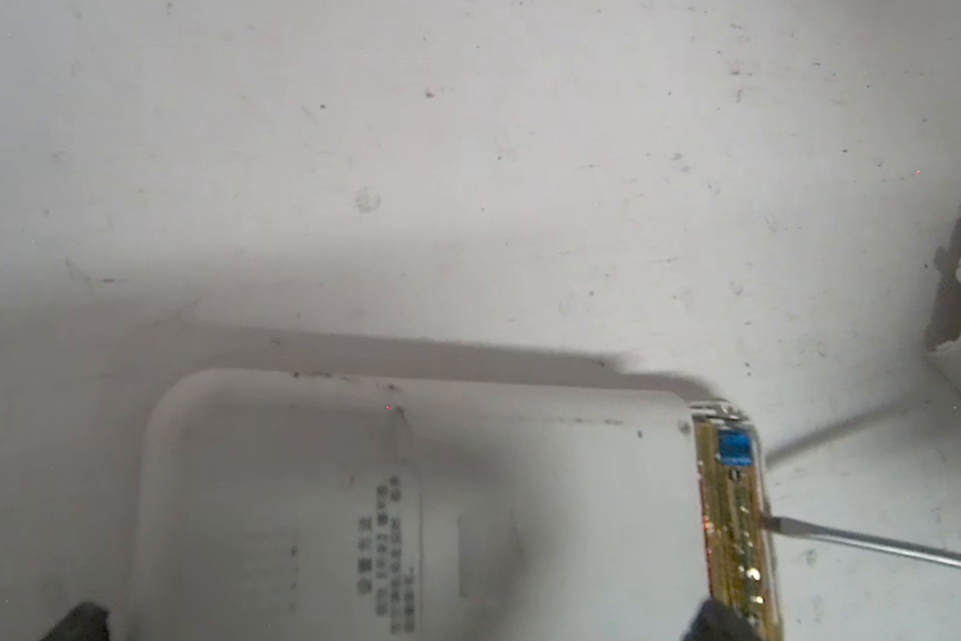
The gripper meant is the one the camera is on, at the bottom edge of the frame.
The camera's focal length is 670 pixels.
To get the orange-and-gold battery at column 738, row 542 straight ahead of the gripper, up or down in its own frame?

You'd move down.

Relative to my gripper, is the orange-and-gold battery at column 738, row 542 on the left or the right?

My answer: right.

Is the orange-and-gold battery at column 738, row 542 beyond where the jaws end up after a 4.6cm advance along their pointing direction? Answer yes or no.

No.

